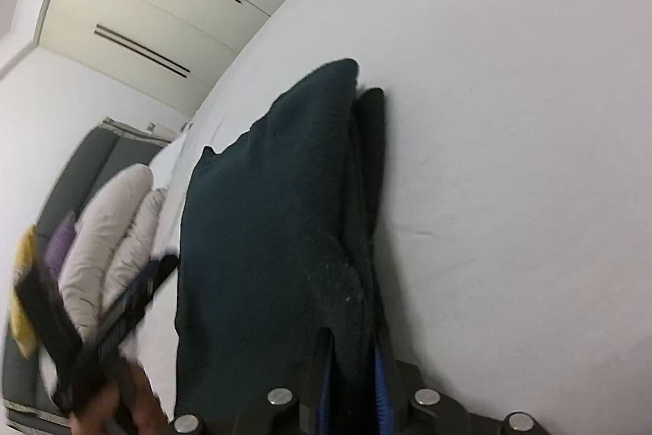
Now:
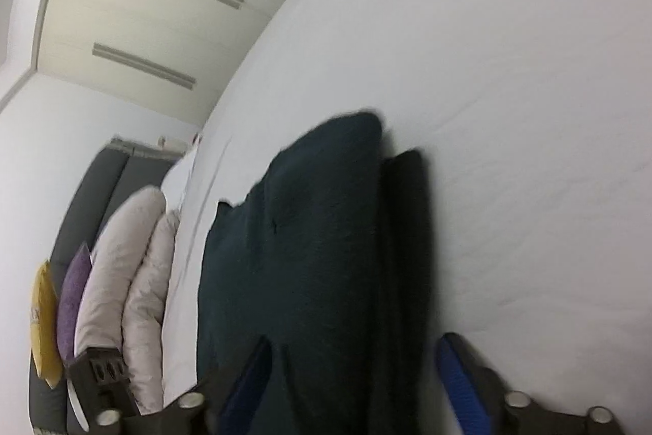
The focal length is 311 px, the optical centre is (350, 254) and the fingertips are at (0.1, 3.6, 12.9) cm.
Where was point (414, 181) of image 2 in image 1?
[376, 107]
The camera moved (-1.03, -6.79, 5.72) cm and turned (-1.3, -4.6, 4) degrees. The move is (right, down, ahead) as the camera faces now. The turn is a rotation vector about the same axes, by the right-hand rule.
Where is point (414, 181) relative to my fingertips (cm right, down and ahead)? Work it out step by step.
Match in image 1: (376, 107)
Lens distortion: too large to triangulate
Depth ≈ 13.4 cm
Right of the camera ≈ 2.9 cm
Down from the camera ≈ -3.3 cm
From the fingertips = (right, down, depth) - fingertips = (2.9, -3.3, 13.4) - (0.1, 3.6, 12.9) = (2.8, -6.9, 0.5) cm
Between the fingers? no
